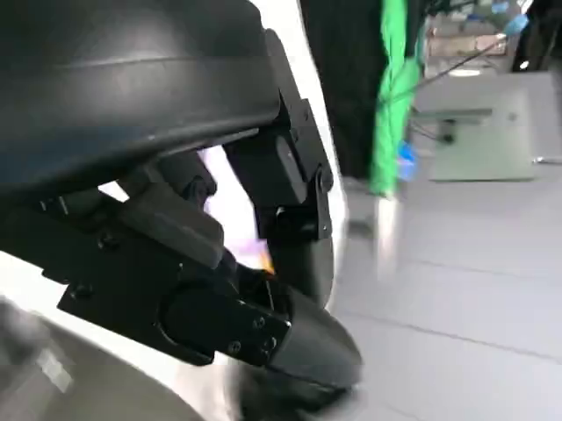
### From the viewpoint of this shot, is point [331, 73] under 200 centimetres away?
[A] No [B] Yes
B

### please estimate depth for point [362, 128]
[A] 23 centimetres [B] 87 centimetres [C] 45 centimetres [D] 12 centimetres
B

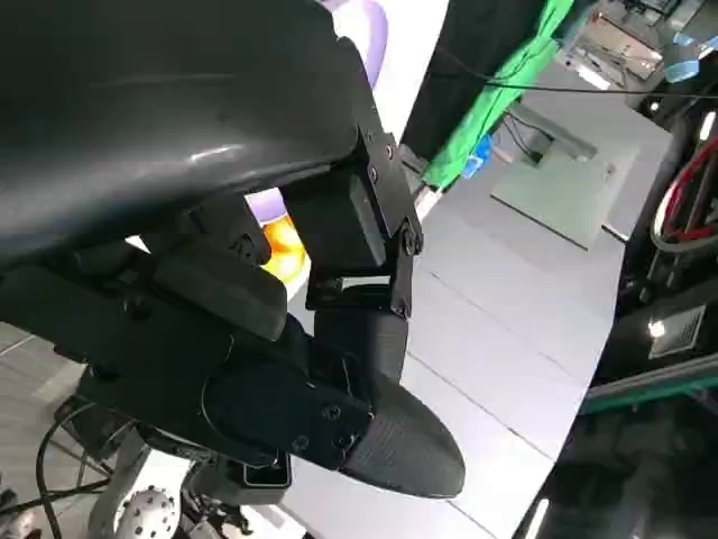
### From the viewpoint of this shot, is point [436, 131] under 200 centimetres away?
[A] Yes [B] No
A

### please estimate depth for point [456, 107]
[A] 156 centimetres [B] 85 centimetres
B

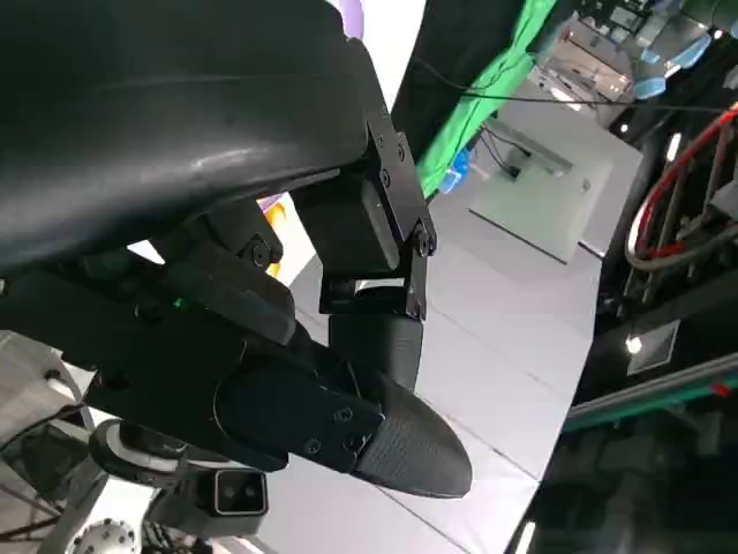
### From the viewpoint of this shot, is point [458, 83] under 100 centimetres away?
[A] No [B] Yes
B

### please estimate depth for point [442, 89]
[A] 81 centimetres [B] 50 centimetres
A

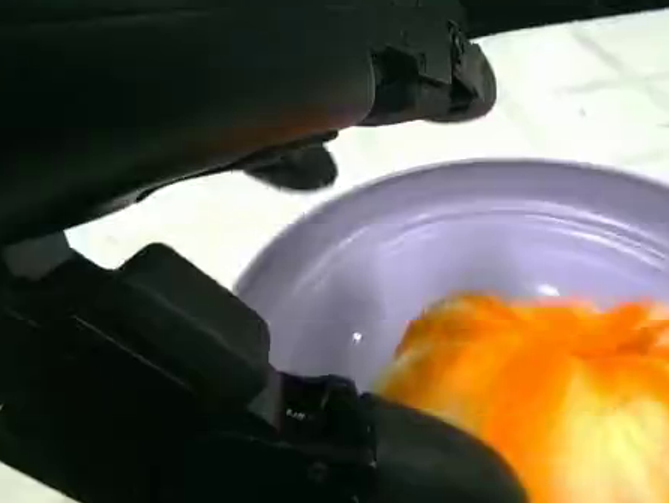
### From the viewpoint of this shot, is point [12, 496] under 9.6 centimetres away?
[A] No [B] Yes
A

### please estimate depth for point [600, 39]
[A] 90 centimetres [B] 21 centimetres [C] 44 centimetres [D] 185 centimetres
C

